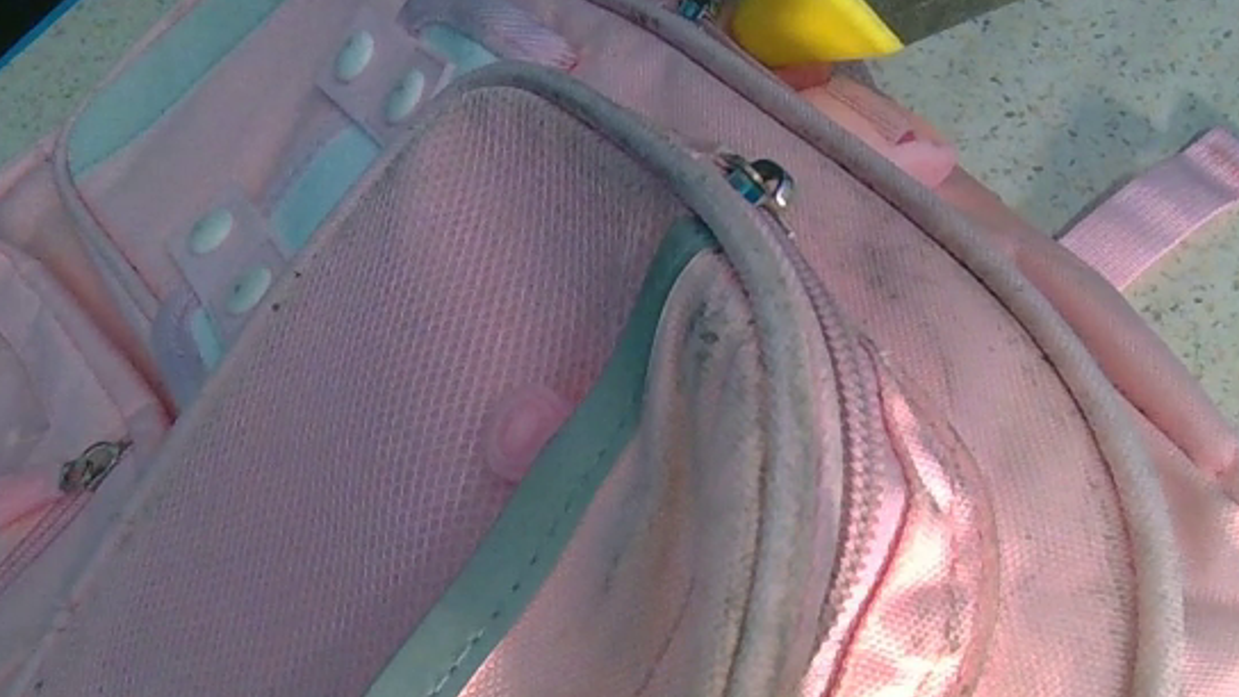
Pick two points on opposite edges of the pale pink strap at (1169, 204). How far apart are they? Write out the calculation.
True span ≈ 2.6 cm
Edge pixels: (1146, 173), (1190, 234)
Span in the image = √((1190 - 1146)² + (234 - 173)²) = 75 px
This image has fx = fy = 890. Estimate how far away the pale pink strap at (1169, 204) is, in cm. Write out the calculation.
Distance from the camera = focal length · true span / span in the image = 890 · 2.6 / 75 = 30.9 cm
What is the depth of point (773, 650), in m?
0.08
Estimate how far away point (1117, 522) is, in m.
0.12
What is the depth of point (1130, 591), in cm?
11.2
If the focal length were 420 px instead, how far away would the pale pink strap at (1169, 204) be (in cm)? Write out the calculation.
Distance from the camera = focal length · true span / span in the image = 420 · 2.6 / 75 = 14.6 cm
